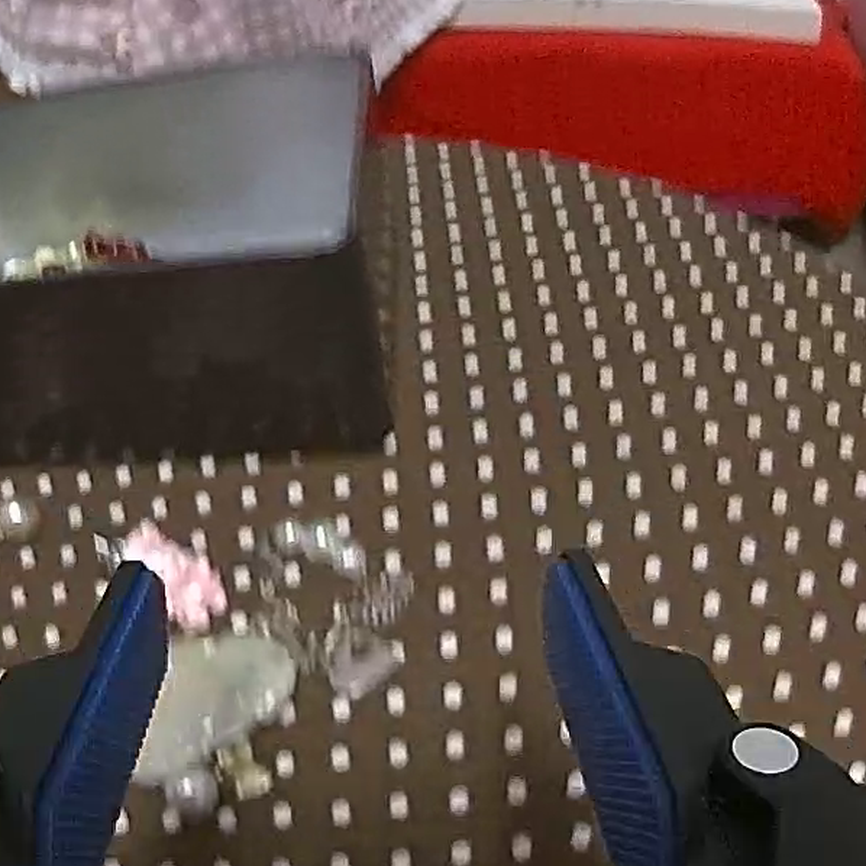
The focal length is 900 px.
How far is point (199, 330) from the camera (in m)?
0.200
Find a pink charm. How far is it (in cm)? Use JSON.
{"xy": [196, 591], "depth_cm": 20.1}
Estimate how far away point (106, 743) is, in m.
0.087
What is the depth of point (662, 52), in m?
1.087
